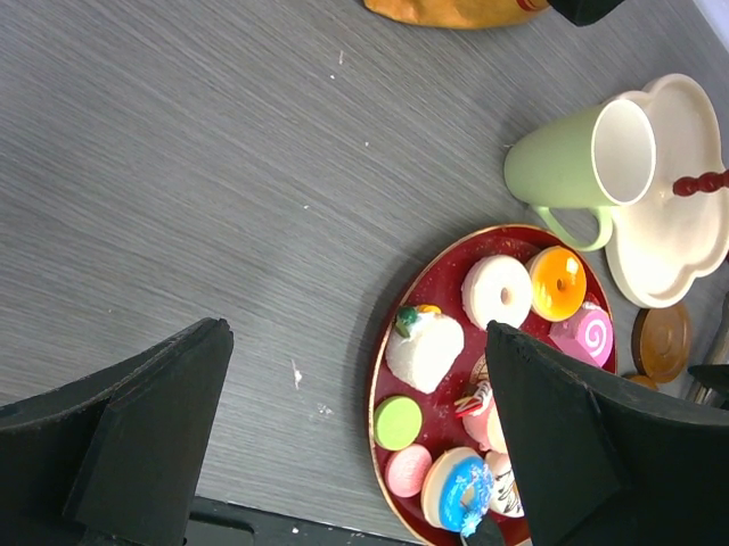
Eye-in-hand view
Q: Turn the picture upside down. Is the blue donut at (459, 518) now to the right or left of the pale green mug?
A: Right.
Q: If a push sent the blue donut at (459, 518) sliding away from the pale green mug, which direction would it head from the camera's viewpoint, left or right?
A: Left.
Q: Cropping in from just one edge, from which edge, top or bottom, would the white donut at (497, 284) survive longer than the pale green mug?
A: Top.
